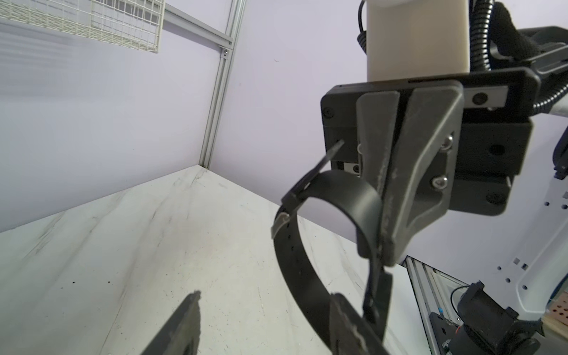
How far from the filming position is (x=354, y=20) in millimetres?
659

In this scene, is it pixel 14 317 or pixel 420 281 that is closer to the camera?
pixel 14 317

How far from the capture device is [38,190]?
0.397 metres

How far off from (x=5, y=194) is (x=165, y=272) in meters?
0.276

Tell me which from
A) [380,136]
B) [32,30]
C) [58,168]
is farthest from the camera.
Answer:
[58,168]

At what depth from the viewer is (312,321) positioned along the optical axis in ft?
0.338

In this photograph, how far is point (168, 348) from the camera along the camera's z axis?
6.3 centimetres

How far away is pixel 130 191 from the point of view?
561mm

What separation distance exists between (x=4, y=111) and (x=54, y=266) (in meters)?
0.225

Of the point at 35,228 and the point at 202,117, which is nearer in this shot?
the point at 35,228

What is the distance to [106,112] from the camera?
0.465 meters

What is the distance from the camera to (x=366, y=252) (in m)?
0.094

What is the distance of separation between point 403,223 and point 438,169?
0.152 ft

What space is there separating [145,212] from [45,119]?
0.235m

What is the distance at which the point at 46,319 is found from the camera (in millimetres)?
282

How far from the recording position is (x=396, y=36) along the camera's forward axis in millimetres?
130

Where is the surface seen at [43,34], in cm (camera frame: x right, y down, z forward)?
(-36.4, -20.2, 33.3)

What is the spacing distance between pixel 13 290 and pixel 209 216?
33.9 cm

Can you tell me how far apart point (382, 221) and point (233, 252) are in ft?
1.491

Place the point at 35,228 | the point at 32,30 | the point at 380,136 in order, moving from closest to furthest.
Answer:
1. the point at 380,136
2. the point at 32,30
3. the point at 35,228

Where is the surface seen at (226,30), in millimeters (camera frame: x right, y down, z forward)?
(-180, -422, 717)

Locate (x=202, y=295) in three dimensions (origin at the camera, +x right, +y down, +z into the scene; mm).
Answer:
(-134, 179, 392)
